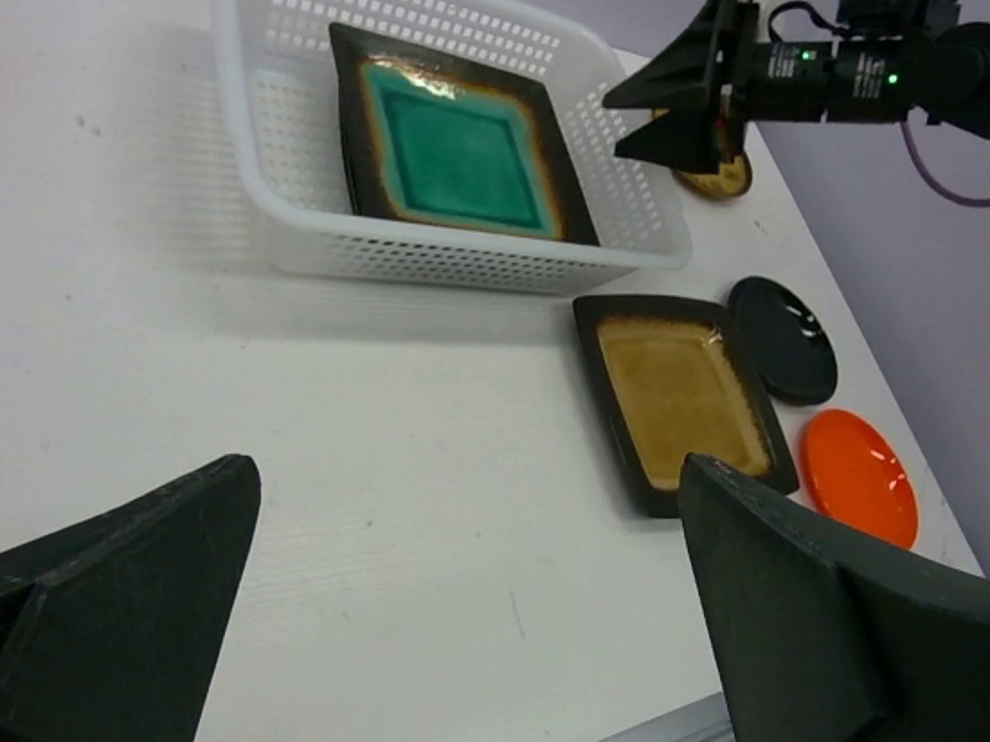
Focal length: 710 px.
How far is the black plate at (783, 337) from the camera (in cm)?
71.0
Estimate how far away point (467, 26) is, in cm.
58.4
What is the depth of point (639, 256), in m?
0.507
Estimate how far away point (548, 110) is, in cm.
61.4
